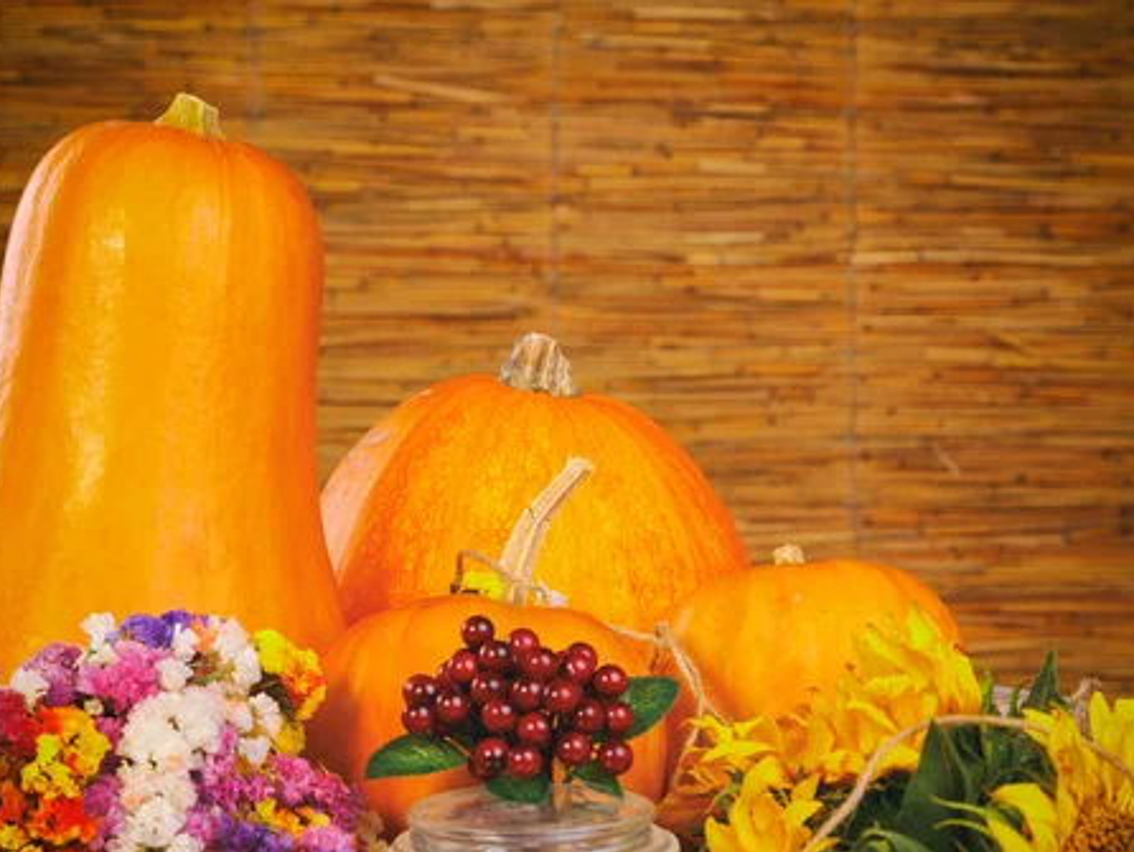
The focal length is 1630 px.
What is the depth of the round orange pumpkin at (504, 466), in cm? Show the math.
Edge pixels: (322, 524), (736, 524)
True size ≈ 32.5 cm
Size in pixels = 736 - 322 = 414 px
Depth = focal length × true size / size in pixels = 1630 × 32.5 / 414 = 128.0 cm
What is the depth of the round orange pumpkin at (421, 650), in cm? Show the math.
Edge pixels: (309, 751), (672, 708)
True size ≈ 22.7 cm
Size in pixels = √((672 - 309)² + (751 - 708)²) = 366 px
Depth = focal length × true size / size in pixels = 1630 × 22.7 / 366 = 101.1 cm
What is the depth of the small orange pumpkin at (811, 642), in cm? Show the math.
Edge pixels: (675, 673), (920, 579)
True size ≈ 17.1 cm
Size in pixels = √((920 - 675)² + (673 - 579)²) = 262 px
Depth = focal length × true size / size in pixels = 1630 × 17.1 / 262 = 106.4 cm
